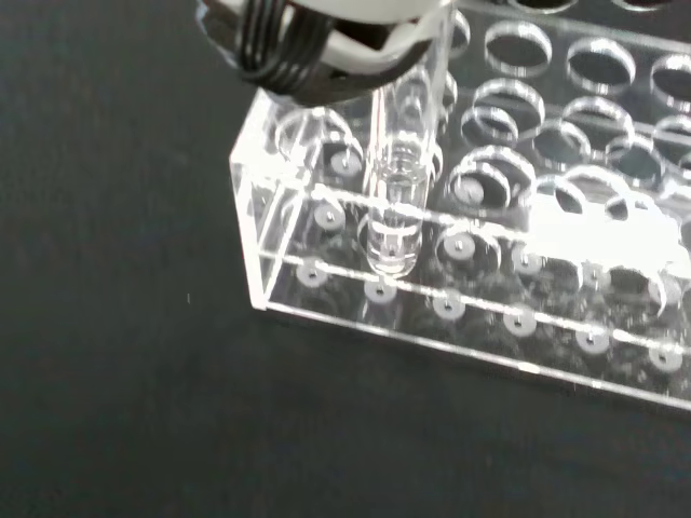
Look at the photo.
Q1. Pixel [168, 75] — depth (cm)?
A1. 27.8

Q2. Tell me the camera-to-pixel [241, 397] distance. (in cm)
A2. 20.8

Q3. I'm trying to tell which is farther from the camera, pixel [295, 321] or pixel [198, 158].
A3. pixel [198, 158]

